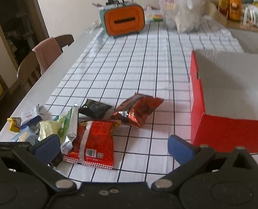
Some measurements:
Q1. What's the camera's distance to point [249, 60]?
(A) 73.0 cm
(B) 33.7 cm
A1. B

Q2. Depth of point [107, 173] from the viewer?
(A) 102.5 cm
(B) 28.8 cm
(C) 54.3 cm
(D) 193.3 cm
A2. B

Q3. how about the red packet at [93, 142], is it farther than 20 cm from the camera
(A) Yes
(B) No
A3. A

